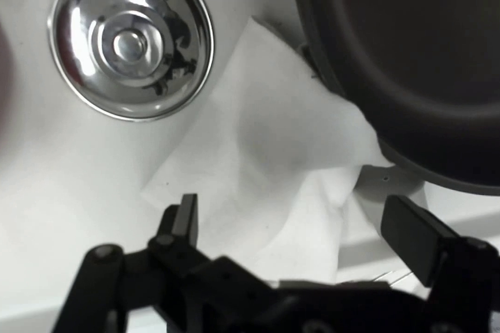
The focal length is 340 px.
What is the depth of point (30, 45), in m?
0.195
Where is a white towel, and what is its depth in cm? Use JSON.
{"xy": [280, 135], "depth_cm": 21.8}
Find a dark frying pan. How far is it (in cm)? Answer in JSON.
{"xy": [437, 60], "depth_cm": 22.0}
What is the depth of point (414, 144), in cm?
22.3
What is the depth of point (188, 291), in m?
0.097
